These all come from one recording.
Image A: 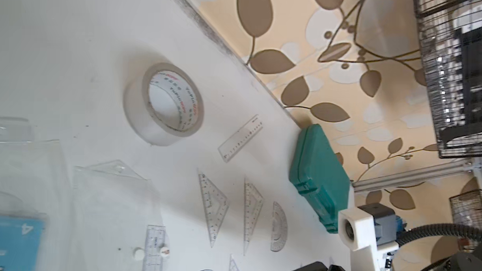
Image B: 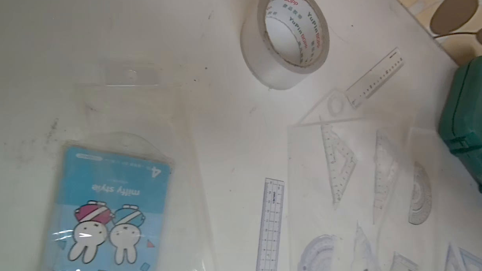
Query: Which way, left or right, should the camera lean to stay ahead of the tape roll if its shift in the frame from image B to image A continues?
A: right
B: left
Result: B
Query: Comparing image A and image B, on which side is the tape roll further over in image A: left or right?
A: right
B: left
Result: B
